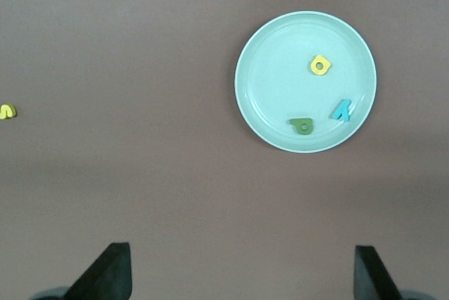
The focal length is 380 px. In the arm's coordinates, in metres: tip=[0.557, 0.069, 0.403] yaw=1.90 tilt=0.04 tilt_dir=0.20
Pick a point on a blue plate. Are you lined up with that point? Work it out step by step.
Blue plate: pixel (304, 83)
Where the gripper would land: (262, 112)
Gap right in the picture ≈ 0.061 m
Gap up in the picture ≈ 0.043 m
Picture right, in the arm's axes = (cos(yaw), sin(yaw)) = (cos(1.90), sin(1.90)) = (-0.323, 0.946)
Picture up, in the arm's axes = (-sin(yaw), cos(yaw)) = (-0.946, -0.323)
Move = gap right × picture right + gap up × picture up = 0.061 × (-0.323, 0.946) + 0.043 × (-0.946, -0.323) = (-0.060, 0.044) m
Goal = tip + move = (0.557, 0.069) + (-0.060, 0.044) = (0.497, 0.113) m
Distance to move = √((-0.060)² + 0.044²) = 0.074 m
Lined up (within 0.02 m)? 0.074 ≥ 0.02, so no
